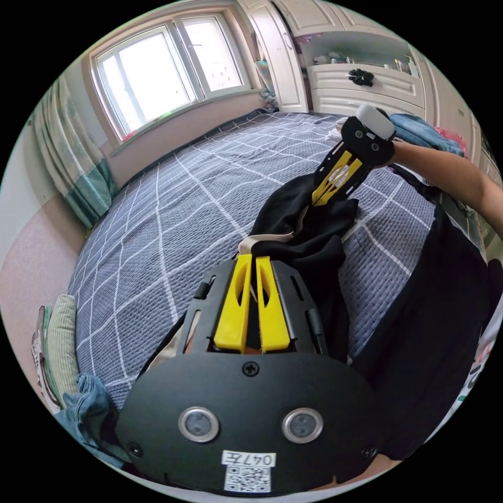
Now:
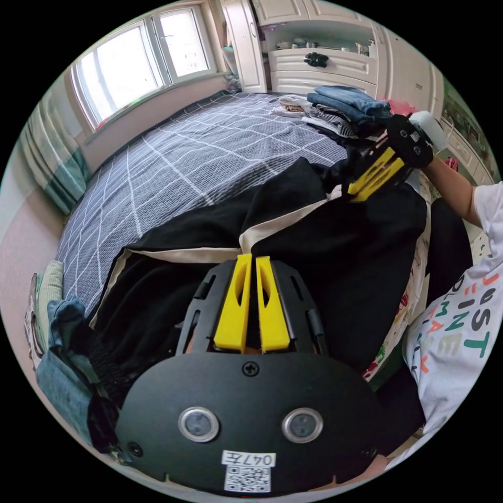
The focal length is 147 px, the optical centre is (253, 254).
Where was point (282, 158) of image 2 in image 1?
[378, 218]
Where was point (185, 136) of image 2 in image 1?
[227, 159]
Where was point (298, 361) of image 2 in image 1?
on the gripper
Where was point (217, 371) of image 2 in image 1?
on the gripper
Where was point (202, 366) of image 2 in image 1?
on the gripper
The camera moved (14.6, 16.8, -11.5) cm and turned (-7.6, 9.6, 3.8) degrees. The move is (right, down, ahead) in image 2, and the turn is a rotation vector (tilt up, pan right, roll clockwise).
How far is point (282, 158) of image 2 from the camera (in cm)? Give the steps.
Same point in image 1: (378, 218)
Lens distortion: too large to triangulate
Depth ≈ 40.8 cm
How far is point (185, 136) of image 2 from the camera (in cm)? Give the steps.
Same point in image 1: (227, 159)
Lens distortion: too large to triangulate
Depth ≈ 66.8 cm
